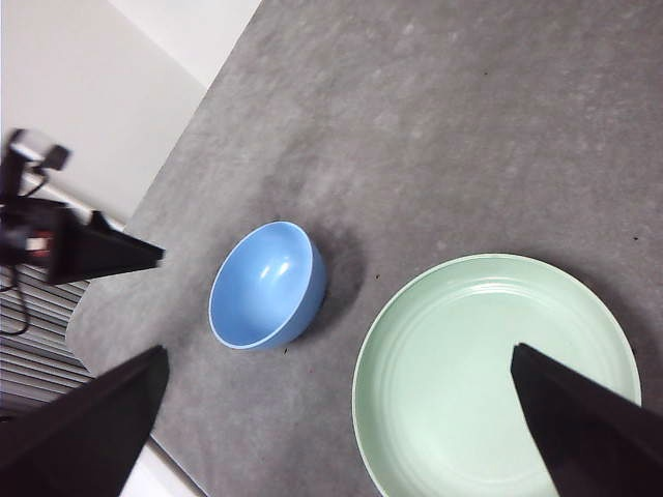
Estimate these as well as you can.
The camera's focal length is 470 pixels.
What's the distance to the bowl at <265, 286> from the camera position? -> 514 mm.
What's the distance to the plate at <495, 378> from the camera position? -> 339 mm.
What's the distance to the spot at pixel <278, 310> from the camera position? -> 496 mm.
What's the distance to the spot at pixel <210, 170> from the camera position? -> 725 mm.
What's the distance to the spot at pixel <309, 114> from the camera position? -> 638 mm.
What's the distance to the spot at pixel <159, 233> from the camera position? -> 730 mm.
